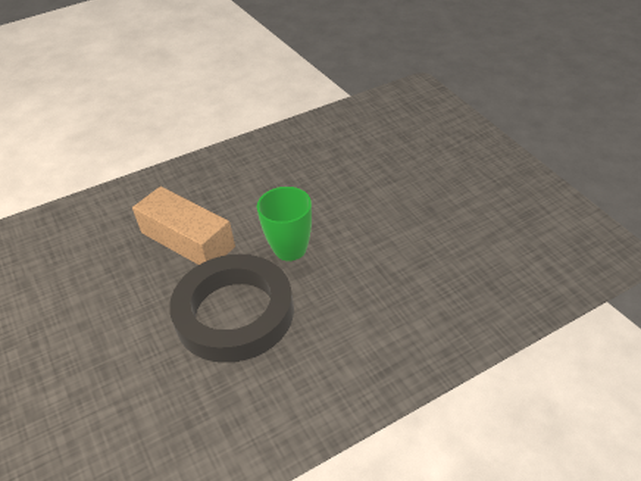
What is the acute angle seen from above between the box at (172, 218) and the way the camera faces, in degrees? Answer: 49
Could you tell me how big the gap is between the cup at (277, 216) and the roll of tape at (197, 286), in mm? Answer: 18
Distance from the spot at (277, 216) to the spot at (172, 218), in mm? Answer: 107
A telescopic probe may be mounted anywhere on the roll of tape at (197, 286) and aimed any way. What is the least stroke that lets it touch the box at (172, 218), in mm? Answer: 9
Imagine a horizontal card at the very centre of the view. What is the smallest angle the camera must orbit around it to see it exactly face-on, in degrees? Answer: 45
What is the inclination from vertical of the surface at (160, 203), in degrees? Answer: 90
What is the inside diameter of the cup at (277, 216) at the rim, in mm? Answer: 50
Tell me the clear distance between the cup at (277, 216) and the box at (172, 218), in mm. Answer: 34
